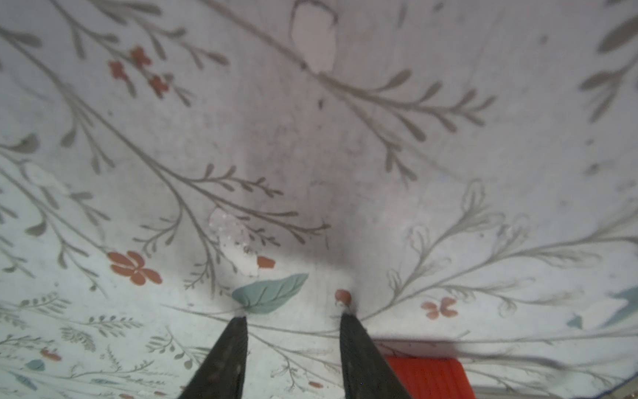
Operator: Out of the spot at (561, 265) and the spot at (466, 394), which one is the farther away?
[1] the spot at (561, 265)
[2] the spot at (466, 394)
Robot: 2
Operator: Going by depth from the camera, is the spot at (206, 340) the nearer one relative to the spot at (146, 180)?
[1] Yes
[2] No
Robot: 2
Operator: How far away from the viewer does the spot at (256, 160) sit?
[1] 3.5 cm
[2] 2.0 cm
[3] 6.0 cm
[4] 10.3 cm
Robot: 3
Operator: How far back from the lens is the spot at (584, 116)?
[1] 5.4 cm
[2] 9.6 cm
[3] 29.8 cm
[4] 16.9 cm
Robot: 1
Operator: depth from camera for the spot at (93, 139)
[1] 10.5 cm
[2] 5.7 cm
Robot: 2
